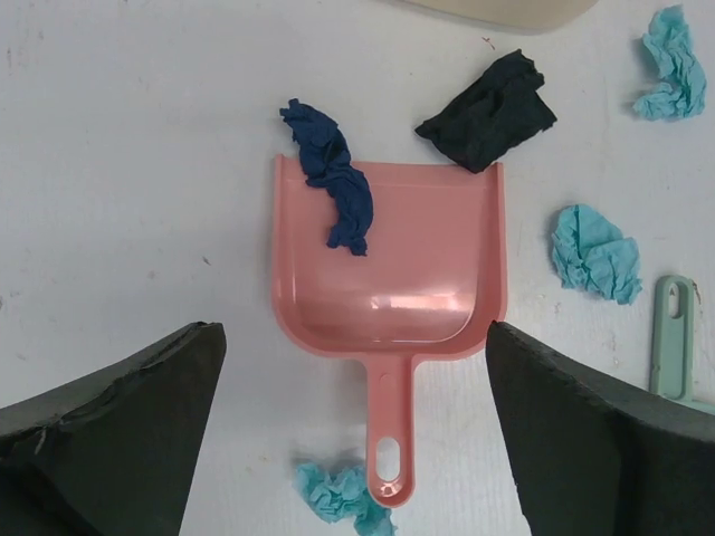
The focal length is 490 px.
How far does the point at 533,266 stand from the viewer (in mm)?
317

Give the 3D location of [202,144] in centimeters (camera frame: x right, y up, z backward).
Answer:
(-10.1, 8.0, -31.9)

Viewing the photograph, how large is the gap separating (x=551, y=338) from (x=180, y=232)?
0.823ft

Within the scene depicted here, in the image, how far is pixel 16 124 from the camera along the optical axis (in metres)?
0.318

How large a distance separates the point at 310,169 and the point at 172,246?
0.102 meters

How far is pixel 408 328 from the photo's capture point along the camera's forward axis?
0.311 meters

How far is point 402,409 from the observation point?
0.898 feet

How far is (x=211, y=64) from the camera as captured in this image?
0.324 meters

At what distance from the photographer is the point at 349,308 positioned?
0.312 metres

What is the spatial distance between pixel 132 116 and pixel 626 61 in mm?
336

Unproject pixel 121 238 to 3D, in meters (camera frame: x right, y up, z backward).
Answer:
(-0.153, 0.018, -0.314)

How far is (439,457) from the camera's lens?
0.997ft

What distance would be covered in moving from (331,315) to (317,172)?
9.1 centimetres

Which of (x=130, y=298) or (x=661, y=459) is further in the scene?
(x=130, y=298)

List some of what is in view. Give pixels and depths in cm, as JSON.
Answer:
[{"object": "pink plastic dustpan", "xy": [401, 280], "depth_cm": 31.4}]

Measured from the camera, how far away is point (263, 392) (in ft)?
1.006

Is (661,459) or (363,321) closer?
(661,459)
